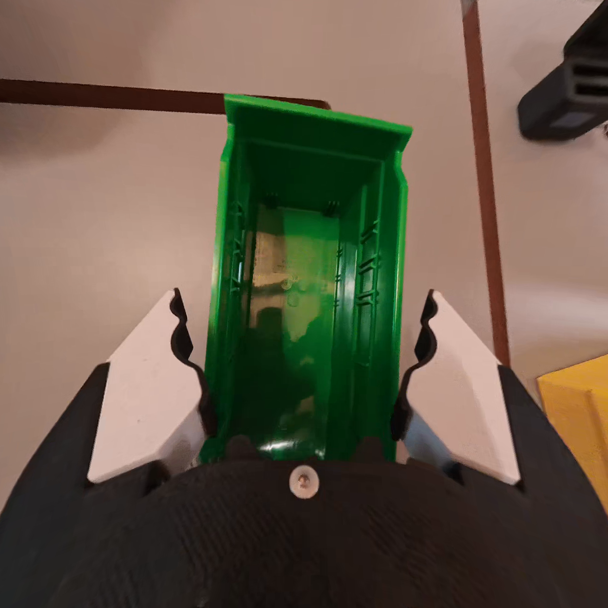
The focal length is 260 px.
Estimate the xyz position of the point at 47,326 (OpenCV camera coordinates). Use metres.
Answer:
(-0.208, 0.018, 0.207)

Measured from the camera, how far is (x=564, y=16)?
0.301m

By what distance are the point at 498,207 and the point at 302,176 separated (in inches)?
8.87

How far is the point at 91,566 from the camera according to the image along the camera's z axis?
0.130 feet

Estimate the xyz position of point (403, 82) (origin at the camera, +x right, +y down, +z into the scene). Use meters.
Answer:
(0.103, -0.229, 0.264)

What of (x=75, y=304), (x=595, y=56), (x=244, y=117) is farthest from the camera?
(x=595, y=56)

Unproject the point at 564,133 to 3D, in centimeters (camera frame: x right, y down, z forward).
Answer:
(28.4, -18.5, 27.8)

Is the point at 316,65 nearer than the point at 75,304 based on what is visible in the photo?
No

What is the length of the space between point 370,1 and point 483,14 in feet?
0.440

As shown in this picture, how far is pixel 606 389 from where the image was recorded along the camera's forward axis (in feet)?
0.688

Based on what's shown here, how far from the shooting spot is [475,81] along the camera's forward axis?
0.281 metres

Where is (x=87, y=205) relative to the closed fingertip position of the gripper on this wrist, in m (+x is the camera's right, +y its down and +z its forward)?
(-0.184, -0.069, 0.064)

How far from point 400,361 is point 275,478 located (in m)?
0.219

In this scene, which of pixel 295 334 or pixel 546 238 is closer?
pixel 295 334

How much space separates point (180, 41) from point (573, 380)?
483 millimetres

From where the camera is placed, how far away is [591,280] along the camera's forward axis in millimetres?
282

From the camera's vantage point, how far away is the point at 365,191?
0.193m

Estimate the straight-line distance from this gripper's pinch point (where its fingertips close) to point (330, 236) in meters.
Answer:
0.102

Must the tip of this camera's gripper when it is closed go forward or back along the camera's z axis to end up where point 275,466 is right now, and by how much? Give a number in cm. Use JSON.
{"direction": "back", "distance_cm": 10.1}

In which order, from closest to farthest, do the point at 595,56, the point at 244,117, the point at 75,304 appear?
the point at 244,117 < the point at 75,304 < the point at 595,56

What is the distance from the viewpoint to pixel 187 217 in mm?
227

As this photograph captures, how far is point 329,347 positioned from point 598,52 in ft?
1.247

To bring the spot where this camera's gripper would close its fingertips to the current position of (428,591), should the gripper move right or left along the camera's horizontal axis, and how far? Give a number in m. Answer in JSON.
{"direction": "right", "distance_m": 0.018}

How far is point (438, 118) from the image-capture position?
0.874 ft

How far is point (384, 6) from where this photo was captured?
0.266m

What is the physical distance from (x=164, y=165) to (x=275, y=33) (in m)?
0.172
